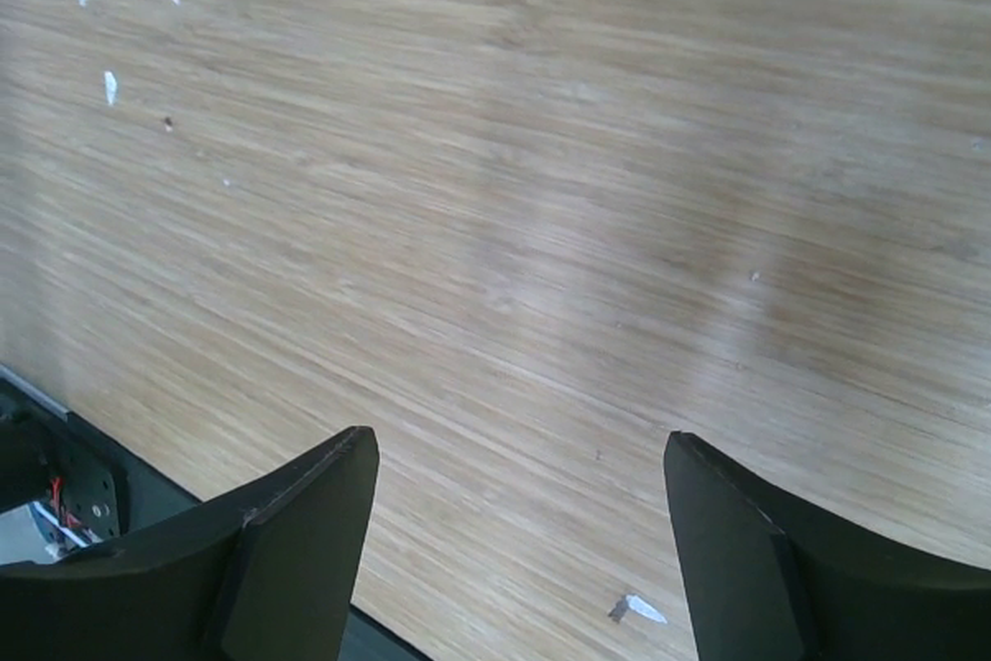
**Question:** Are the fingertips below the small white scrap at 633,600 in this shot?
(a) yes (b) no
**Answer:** (b)

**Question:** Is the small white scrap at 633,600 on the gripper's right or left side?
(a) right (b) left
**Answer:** (a)

